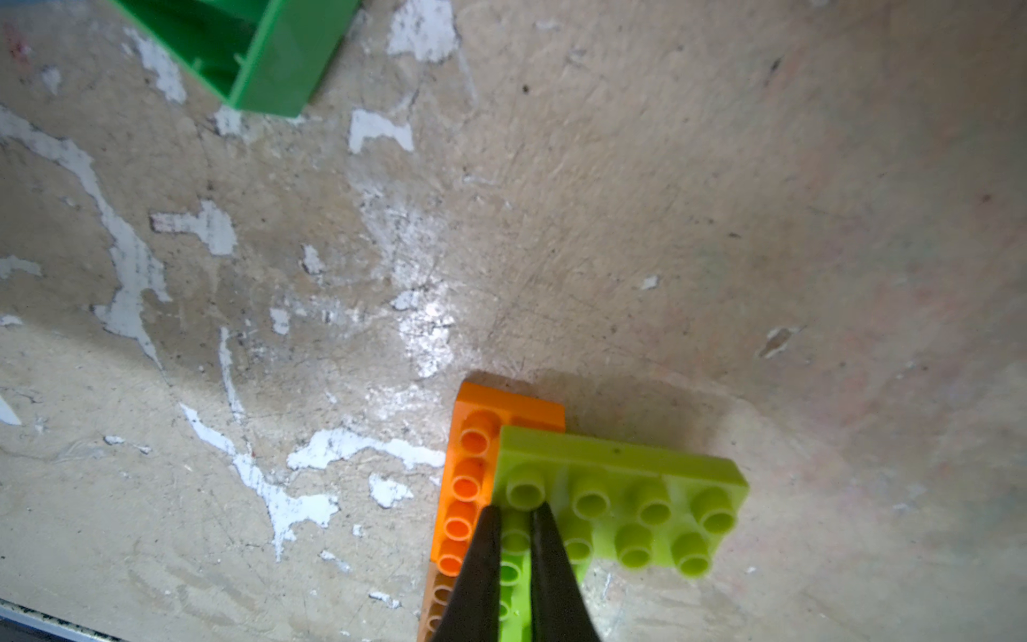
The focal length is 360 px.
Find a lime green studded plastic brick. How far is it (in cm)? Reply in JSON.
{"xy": [643, 504], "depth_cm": 9.1}
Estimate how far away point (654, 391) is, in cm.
10.5
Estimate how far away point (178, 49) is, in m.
0.062
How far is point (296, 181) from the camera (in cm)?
9.1
